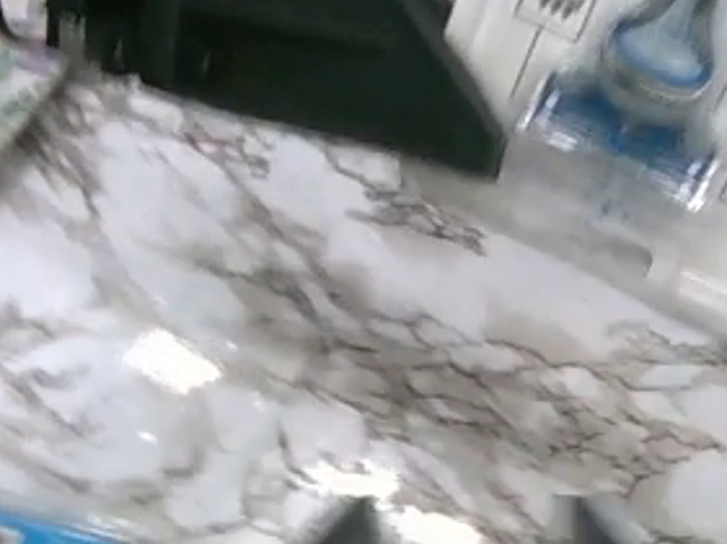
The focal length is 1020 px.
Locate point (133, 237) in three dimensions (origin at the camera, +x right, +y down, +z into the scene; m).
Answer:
(-0.116, -0.016, 0.549)

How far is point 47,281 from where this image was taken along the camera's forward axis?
547 millimetres

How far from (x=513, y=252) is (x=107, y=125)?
0.231m

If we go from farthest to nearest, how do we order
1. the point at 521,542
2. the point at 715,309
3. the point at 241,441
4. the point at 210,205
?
the point at 210,205
the point at 241,441
the point at 521,542
the point at 715,309

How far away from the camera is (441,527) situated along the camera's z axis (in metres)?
0.463

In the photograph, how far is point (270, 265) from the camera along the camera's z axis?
530mm

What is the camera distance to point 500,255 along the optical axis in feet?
1.679

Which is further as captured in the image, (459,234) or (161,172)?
(161,172)

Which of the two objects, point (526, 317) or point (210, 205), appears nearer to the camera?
point (526, 317)

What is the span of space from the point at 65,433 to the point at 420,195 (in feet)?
0.692

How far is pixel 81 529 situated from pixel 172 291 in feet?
0.408

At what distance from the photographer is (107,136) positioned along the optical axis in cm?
57.6

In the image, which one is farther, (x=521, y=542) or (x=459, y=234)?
(x=459, y=234)

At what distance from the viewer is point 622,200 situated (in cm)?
23.6

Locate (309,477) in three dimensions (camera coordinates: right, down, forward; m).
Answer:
(-0.025, 0.098, 0.483)

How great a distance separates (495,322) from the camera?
19.60 inches

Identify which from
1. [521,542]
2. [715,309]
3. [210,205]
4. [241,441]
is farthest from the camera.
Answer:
[210,205]

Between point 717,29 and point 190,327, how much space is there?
357mm

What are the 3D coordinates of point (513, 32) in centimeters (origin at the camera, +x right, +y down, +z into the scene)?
(3.5, -5.4, 23.7)

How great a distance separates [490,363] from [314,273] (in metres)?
0.102

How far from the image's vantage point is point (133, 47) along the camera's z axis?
9.89 inches

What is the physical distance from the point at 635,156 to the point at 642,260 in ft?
0.089

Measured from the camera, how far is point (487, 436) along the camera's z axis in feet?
1.562
